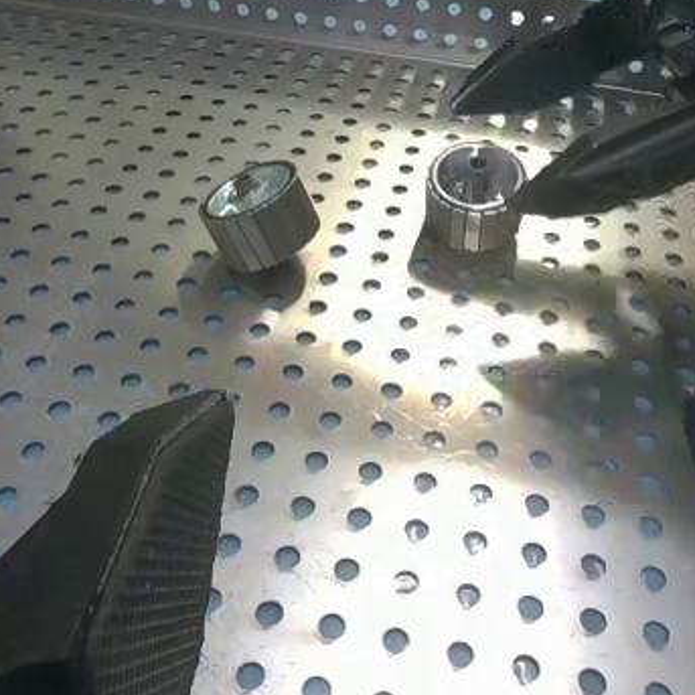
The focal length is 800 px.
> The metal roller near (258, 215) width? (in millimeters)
33 millimeters
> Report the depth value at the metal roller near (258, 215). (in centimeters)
25 centimeters
